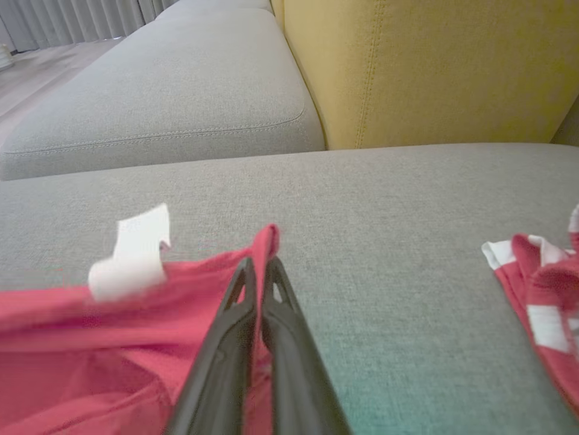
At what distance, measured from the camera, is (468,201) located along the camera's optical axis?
0.234 metres

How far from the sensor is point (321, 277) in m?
0.171

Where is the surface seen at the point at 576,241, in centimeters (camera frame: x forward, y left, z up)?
(16.5, -14.9, -1.3)

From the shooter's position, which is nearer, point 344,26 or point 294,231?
point 294,231

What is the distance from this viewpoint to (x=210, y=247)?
188 mm

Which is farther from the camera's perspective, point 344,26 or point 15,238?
point 344,26

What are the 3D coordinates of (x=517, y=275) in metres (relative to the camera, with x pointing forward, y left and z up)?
(0.166, -0.120, -0.031)

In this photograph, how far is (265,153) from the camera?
0.461 meters

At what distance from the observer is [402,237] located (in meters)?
0.200

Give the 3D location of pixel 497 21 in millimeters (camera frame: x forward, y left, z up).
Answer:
(337, -215, 202)

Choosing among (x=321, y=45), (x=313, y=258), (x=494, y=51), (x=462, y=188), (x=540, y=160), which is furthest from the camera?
(x=321, y=45)

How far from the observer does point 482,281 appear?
173 millimetres

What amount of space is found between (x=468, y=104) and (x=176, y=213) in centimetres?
37.0

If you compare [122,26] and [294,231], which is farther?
[122,26]

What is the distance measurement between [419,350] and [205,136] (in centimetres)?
40.2

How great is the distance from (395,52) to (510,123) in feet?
0.606

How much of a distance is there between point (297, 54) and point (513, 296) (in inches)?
32.22

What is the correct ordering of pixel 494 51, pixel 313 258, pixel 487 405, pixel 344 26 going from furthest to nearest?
1. pixel 344 26
2. pixel 494 51
3. pixel 313 258
4. pixel 487 405

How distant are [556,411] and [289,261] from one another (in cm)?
13.5

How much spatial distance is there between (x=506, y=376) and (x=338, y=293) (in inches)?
3.17

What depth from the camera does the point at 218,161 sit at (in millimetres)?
320

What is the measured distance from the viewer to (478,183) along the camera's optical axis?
0.840 feet

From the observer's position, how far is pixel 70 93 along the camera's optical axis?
0.528 meters
